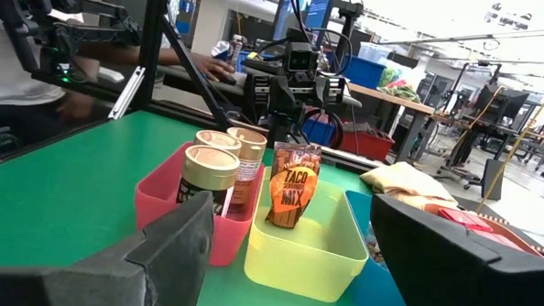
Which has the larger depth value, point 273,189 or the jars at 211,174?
point 273,189

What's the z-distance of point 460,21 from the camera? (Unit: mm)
3701 millimetres

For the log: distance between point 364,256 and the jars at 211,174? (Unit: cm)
17.7 centimetres

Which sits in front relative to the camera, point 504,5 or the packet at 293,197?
the packet at 293,197

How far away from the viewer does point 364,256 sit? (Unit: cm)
30.7 centimetres

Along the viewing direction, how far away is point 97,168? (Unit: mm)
422 millimetres

